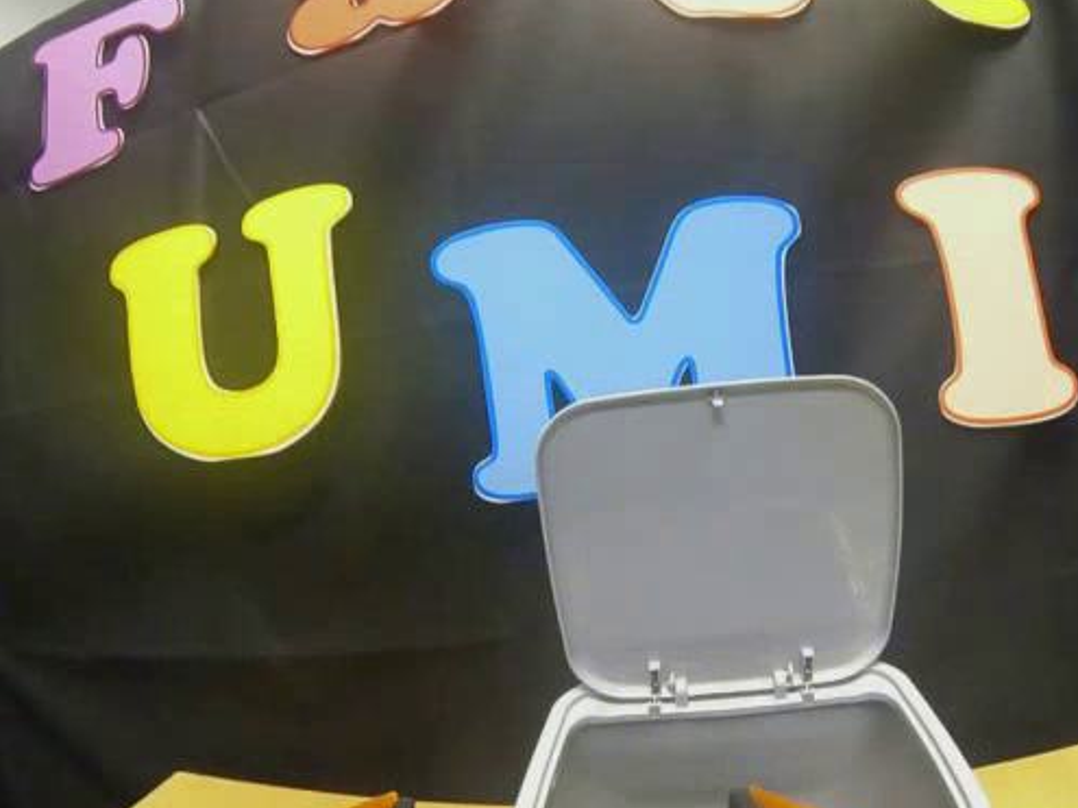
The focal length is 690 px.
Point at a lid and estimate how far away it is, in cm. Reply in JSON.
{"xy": [721, 486], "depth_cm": 34.1}
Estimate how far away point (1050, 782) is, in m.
0.558
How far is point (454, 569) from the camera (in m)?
0.632
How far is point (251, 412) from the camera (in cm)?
58.1
